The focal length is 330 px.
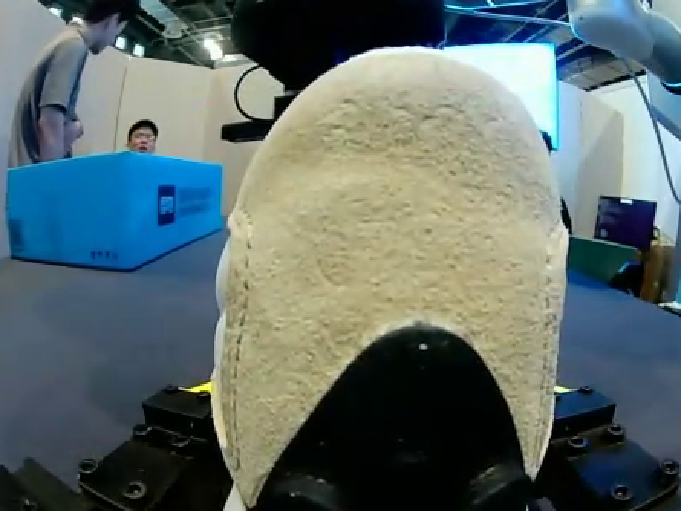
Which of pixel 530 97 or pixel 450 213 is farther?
pixel 530 97

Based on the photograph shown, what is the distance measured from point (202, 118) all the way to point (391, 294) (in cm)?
284.7

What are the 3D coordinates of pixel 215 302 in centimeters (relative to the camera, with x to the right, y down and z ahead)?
(-11.3, 4.1, 27.3)

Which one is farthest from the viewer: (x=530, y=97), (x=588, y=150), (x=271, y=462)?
(x=588, y=150)

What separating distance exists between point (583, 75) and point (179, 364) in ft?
14.824

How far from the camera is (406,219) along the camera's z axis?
61 millimetres

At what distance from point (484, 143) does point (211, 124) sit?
9.051ft

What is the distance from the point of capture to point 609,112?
191.9 centimetres

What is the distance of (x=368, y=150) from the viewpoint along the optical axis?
0.063 meters

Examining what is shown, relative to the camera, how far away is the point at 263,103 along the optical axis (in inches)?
90.29

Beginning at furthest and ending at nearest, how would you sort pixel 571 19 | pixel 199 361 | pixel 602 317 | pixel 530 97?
pixel 530 97, pixel 571 19, pixel 602 317, pixel 199 361

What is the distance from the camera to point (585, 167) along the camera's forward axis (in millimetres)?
1961

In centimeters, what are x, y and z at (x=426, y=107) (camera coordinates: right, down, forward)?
(1.7, -3.1, 6.1)

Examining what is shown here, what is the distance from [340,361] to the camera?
5.9 centimetres

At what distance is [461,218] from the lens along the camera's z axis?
0.061 meters

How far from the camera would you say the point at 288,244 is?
64 millimetres

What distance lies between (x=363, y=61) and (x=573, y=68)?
442.5 centimetres

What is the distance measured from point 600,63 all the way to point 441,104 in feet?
14.135

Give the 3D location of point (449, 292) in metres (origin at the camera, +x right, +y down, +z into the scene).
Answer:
(0.021, 0.007, 0.060)

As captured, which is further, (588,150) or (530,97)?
(588,150)

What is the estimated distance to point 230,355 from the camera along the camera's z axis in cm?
6.4

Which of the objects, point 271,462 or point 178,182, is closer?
point 271,462

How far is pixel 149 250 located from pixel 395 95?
41.5cm
